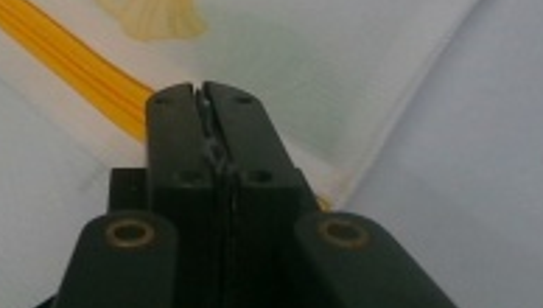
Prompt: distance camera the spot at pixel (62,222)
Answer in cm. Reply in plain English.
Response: Seen from the camera, the spot at pixel (62,222) lies at a depth of 12.1 cm.

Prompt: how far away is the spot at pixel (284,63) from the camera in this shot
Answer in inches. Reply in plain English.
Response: The estimated depth of the spot at pixel (284,63) from the camera is 5.5 in.

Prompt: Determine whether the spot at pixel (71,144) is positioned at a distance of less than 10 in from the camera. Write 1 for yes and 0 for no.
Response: 1

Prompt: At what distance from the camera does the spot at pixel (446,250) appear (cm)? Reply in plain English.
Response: From the viewpoint of this photo, the spot at pixel (446,250) is 12.4 cm away.

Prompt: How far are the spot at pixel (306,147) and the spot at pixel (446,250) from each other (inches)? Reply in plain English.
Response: Between the spot at pixel (306,147) and the spot at pixel (446,250), the distance is 1.3 in.

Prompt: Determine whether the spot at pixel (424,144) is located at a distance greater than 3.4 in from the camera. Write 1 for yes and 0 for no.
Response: 1

